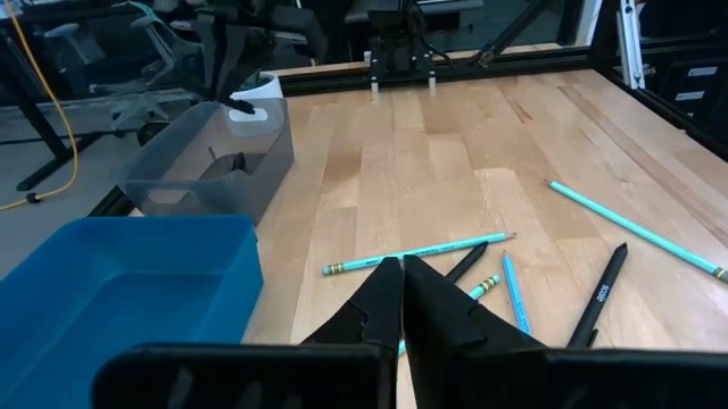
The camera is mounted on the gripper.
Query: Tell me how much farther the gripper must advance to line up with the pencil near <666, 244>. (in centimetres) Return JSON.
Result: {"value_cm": 19.8}
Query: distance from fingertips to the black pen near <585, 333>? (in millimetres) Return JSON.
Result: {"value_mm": 228}
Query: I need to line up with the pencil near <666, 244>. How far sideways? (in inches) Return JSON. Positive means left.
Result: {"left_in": -10.0}
